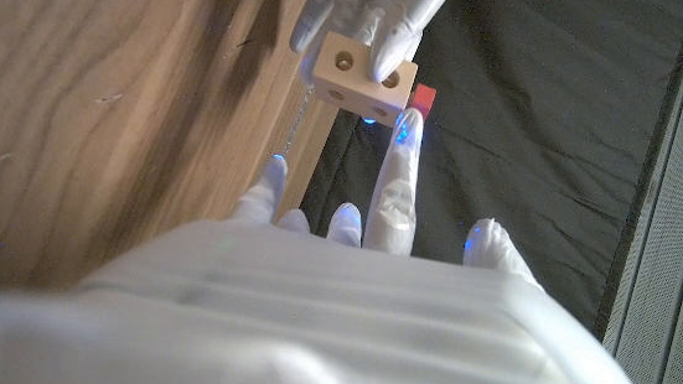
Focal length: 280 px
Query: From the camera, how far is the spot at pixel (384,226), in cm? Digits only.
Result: 11.6
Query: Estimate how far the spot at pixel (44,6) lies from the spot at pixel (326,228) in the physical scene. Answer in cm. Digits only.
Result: 58.3
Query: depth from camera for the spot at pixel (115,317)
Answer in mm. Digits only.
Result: 56
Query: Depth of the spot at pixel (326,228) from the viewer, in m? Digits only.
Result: 0.671
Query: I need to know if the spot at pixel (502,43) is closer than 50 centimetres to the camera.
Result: No.
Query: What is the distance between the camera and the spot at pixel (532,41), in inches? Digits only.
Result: 28.0
